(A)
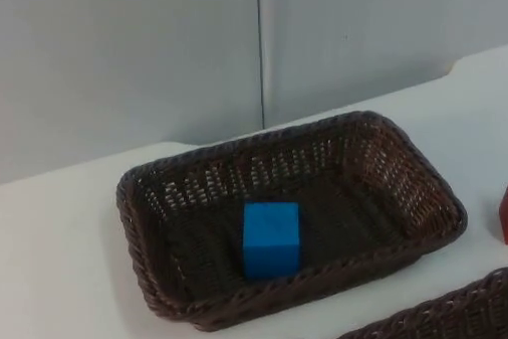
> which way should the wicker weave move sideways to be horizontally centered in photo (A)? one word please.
Left
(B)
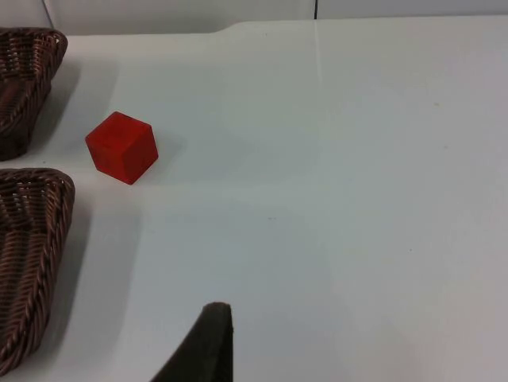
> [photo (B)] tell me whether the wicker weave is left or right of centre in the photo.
Left
